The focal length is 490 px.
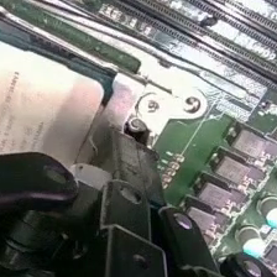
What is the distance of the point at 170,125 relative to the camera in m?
0.164

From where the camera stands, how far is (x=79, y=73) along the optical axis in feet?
0.488

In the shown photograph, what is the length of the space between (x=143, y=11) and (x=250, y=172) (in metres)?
0.066

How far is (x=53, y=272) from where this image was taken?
0.112 meters

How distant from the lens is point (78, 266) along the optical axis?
10.3 cm

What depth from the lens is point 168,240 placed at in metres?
0.120

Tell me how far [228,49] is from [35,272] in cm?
8.9

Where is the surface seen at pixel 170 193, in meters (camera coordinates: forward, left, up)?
(0.174, -0.011, -0.020)

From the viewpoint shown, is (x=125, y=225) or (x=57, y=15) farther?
(x=57, y=15)

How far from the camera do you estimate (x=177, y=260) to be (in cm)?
11.2

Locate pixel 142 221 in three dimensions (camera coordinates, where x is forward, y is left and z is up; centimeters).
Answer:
(11.6, -0.1, -2.0)

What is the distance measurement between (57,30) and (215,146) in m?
0.064

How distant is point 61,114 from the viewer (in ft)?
0.498

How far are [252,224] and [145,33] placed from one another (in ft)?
0.263

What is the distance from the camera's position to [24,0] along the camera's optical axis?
0.471ft

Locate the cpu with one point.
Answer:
(21, 104)

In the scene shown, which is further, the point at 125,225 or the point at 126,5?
the point at 126,5

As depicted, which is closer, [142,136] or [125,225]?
[125,225]
